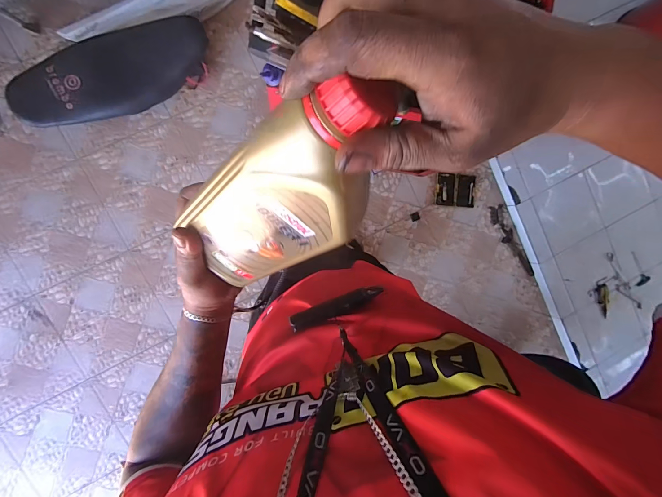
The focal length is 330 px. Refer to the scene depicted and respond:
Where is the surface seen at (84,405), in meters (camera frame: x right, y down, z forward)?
(-0.991, 0.631, 1.317)

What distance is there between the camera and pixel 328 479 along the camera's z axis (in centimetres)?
21.9

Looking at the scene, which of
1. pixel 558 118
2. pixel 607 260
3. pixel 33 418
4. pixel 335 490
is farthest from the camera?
pixel 607 260

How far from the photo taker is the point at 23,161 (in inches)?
48.78

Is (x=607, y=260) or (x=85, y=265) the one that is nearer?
(x=85, y=265)

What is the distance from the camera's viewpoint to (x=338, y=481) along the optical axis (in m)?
0.214

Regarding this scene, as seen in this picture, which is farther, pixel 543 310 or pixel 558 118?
pixel 543 310

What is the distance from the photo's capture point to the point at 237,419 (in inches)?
11.31

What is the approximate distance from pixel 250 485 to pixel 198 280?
0.567 ft

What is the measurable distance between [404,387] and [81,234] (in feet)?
4.879

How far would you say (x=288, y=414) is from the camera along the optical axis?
275mm

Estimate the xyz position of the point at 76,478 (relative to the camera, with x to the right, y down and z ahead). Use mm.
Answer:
(-1037, 934, 1333)

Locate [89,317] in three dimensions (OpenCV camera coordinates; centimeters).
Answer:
(-96.7, 27.6, 131.1)

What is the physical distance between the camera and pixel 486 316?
1.586 metres

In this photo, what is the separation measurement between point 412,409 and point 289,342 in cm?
17.9

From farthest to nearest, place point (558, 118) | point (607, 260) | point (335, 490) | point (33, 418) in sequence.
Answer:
point (607, 260), point (33, 418), point (335, 490), point (558, 118)

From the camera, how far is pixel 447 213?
5.083ft

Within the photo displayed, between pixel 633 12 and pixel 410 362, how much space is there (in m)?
2.091

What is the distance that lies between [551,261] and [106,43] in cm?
206.5

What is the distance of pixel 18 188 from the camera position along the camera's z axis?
4.055 ft

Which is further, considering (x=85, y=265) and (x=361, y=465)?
(x=85, y=265)

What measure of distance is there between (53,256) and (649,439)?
1.675 meters

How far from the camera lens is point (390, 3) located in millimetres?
142
